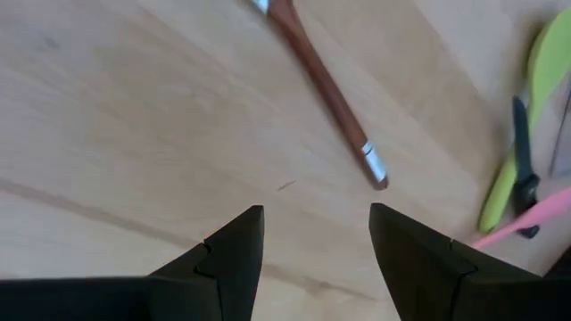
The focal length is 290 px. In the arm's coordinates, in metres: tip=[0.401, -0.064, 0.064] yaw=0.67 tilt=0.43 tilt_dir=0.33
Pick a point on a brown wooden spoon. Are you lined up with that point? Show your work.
Brown wooden spoon: pixel (326, 85)
Where the gripper would land: (260, 146)
Error right in the image ≈ 0.039 m
Error up in the image ≈ 0.032 m
Image right, in the arm's axes = (cos(yaw), sin(yaw)) = (cos(0.67), sin(0.67)) = (0.784, 0.621)
Image up, in the arm's axes = (-sin(yaw), cos(yaw)) = (-0.621, 0.784)
Move = error right * image right + error up * image up = 0.039 * (0.784, 0.621) + 0.032 * (-0.621, 0.784) = (0.011, 0.049) m
New position = tip + move = (0.401, -0.064) + (0.011, 0.049) = (0.412, -0.015) m
Distance to move = sqrt(0.011^2 + 0.049^2) = 0.050 m
Lined up (within 0.02 m)? 0.050 >= 0.02, so no
